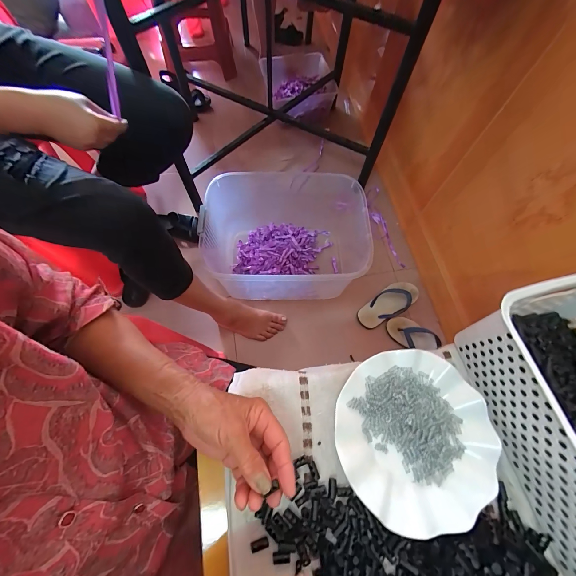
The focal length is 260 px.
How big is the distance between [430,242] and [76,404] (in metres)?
1.010

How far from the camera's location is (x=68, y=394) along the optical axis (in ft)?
0.754

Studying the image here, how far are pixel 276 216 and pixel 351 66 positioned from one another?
803 millimetres

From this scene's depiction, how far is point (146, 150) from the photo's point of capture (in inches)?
23.20

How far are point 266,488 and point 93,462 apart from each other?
0.163 metres

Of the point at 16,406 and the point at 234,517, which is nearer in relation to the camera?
the point at 16,406

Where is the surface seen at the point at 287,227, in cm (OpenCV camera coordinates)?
(-0.1, -22.4, 98.0)

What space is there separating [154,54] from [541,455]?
6.460ft

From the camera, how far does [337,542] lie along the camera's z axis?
0.920 feet

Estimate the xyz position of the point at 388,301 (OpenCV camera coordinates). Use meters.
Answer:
(0.341, 0.046, 0.894)

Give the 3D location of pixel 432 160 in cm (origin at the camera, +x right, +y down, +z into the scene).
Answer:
(48.5, -42.8, 88.8)

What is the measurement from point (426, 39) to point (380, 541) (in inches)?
39.24

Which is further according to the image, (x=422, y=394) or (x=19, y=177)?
(x=19, y=177)

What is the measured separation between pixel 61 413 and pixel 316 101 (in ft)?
4.325

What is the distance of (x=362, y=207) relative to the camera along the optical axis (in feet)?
2.477

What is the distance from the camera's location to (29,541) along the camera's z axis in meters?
0.215

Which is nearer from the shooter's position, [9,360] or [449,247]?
[9,360]

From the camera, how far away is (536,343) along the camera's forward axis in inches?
12.67

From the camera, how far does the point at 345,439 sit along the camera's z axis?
1.016 ft

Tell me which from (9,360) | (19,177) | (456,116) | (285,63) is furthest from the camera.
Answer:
(285,63)

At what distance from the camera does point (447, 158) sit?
823 millimetres

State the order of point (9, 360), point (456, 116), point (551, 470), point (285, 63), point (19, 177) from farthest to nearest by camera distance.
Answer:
1. point (285, 63)
2. point (456, 116)
3. point (19, 177)
4. point (551, 470)
5. point (9, 360)

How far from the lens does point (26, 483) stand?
21.5cm
